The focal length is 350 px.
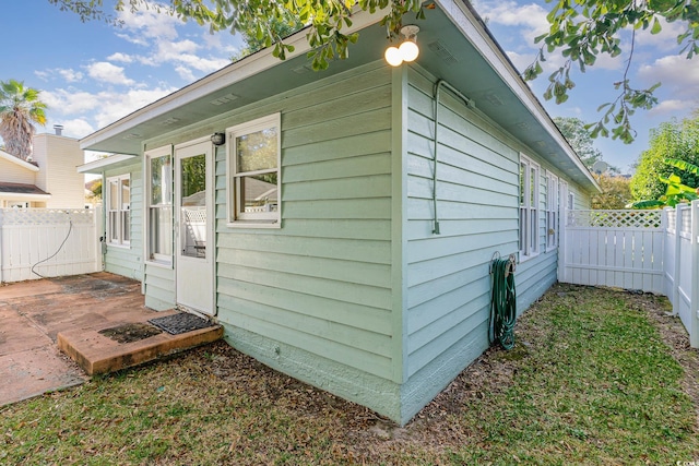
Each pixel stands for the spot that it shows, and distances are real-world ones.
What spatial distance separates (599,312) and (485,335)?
2.77m

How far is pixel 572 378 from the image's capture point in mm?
3314

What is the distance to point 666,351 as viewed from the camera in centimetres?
389

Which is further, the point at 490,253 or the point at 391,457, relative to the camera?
the point at 490,253

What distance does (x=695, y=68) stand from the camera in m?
2.54

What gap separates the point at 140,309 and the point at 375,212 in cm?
433

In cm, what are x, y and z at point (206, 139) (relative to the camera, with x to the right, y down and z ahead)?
(-169, -111, 412)

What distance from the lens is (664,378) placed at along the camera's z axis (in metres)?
3.26

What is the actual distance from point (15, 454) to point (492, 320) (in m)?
4.31

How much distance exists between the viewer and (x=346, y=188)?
2809mm

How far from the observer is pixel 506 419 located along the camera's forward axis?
2.64m

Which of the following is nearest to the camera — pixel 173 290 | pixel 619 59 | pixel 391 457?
pixel 391 457

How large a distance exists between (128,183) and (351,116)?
7.43m

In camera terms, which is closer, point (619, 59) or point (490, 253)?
point (619, 59)

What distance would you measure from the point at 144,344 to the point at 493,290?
387cm

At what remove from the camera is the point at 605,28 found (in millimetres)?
2234

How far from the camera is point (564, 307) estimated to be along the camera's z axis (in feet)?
19.2

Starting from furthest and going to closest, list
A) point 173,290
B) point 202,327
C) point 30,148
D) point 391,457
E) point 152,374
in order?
point 30,148 > point 173,290 > point 202,327 > point 152,374 > point 391,457

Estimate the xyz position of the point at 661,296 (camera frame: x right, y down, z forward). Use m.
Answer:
(5.91, 1.20, 6.61)

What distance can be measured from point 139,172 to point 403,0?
7.38m

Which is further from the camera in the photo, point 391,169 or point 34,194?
point 34,194

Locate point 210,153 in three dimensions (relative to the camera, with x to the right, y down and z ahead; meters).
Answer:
(-1.63, -0.94, 4.09)

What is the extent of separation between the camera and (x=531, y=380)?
329cm
